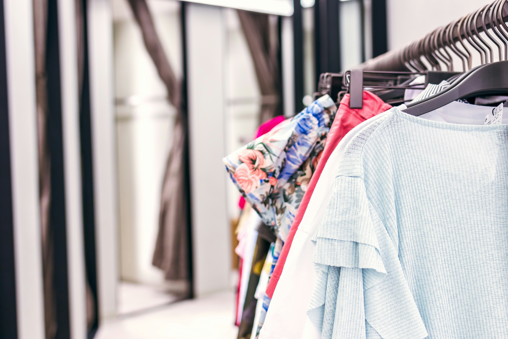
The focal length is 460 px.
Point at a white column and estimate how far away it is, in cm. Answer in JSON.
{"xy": [208, 148], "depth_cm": 357.8}
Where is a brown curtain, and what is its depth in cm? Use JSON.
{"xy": [264, 59], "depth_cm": 380.9}
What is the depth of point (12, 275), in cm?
212.4
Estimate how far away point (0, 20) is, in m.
2.100
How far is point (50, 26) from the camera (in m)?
2.502
